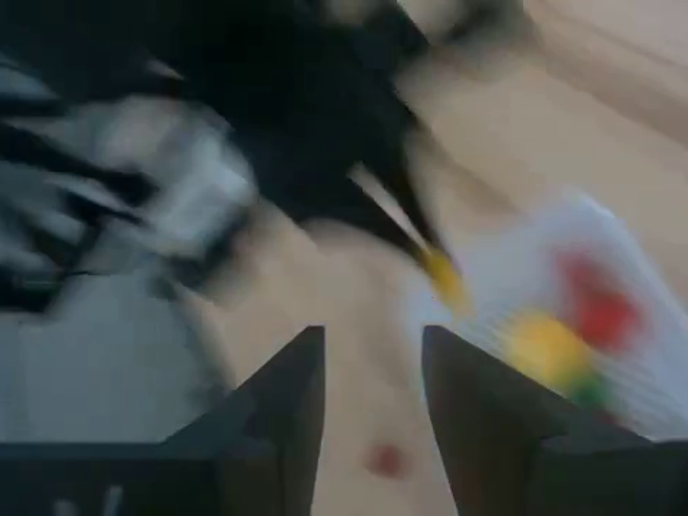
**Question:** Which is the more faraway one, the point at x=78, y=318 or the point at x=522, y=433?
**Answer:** point at x=78, y=318

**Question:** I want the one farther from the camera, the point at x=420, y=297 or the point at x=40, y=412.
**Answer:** point at x=40, y=412

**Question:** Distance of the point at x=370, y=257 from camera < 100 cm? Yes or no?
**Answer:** Yes.

